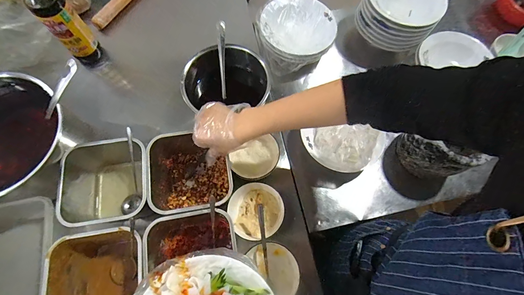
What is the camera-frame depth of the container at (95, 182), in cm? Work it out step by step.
Opposite edges: (58, 184), (146, 184)
Actual size across the line of sight: about 18.4 cm
Size in the image = 146 - 58 = 88 px
Focal length: about 270 px
Distance from the camera = focal length * actual size / size in the image = 270 * 18.4 / 88 = 56.5 cm
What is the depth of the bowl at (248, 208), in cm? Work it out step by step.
Opposite edges: (255, 182), (255, 241)
Actual size across the line of sight: about 12.3 cm
Size in the image = 241 - 182 = 59 px
Distance from the camera = focal length * actual size / size in the image = 270 * 12.3 / 59 = 56.3 cm
